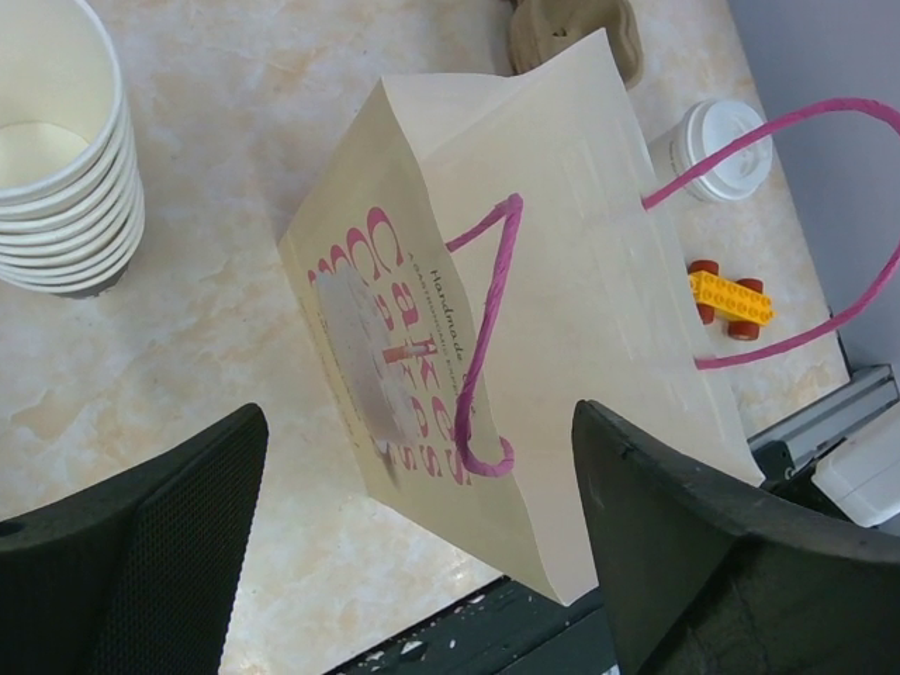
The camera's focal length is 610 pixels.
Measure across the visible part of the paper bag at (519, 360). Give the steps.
True size ≈ 19.7 cm
Edges: (420, 76), (594, 573)
Apparent size = √((594 − 420)² + (573 − 76)²) = 527 px
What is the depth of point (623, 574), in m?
0.11
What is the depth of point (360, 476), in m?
0.47
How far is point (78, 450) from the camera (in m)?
0.40
